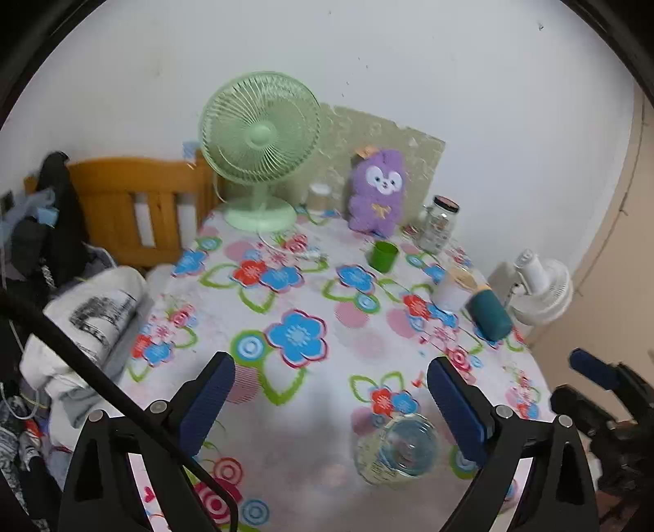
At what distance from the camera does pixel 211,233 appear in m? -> 0.474 metres
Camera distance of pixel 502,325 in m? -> 0.379 metres
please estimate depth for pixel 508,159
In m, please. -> 0.574 metres
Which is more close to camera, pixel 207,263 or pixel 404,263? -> pixel 207,263
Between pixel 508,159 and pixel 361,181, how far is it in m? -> 0.514 metres
